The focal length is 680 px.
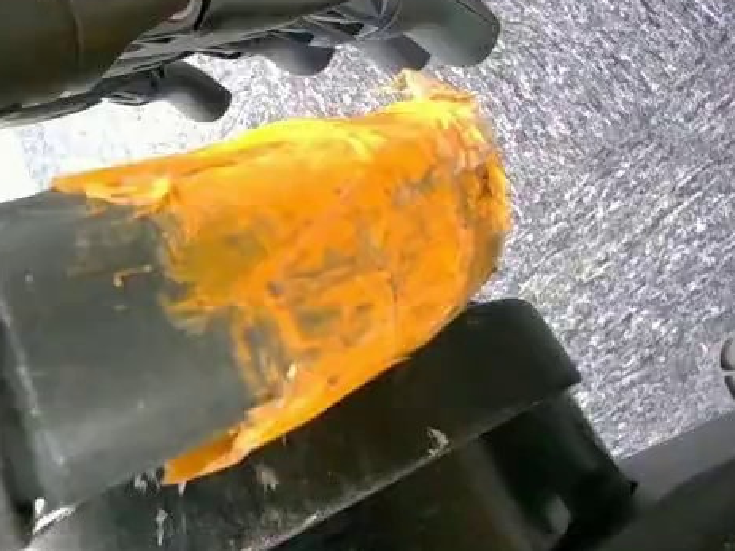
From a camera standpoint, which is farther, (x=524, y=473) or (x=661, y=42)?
(x=661, y=42)

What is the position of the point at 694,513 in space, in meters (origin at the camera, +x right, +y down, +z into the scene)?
(0.036, 0.026, 0.078)

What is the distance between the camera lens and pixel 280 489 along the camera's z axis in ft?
0.239

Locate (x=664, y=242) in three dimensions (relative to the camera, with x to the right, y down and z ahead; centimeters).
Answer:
(19.7, -2.3, 46.8)

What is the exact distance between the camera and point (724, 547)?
7.4 cm

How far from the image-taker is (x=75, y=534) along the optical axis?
7.7 cm

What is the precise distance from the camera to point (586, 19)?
0.480 m

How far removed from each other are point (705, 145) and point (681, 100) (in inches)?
1.28

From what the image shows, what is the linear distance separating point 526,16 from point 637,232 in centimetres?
17.7

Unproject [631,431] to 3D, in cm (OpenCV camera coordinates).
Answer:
(18.5, 11.0, 49.7)

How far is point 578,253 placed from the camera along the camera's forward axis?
50.7cm

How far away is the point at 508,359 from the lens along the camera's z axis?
91mm

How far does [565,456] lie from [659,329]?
0.422 m

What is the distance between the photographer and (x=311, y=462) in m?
0.074

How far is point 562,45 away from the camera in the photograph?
1.617ft

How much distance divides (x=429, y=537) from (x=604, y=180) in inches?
17.72

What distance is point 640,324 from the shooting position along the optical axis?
1.589 feet

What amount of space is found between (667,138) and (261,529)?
45.3cm

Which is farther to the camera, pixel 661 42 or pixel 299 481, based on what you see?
pixel 661 42
